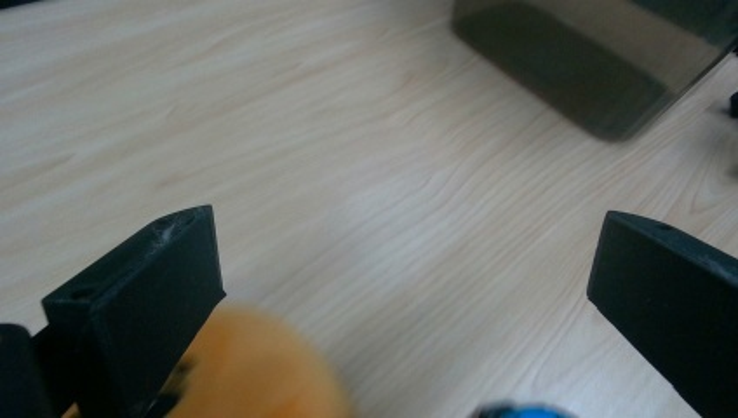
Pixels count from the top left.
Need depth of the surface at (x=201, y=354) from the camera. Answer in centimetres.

17.6 centimetres.

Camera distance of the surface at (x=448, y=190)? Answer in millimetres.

256 millimetres.

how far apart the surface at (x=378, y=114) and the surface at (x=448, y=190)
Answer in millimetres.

84 millimetres.

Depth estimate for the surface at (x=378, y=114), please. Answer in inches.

11.5 inches.

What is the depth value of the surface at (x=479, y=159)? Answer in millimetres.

274 millimetres.

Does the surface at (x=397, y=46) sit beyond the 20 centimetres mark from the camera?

Yep.

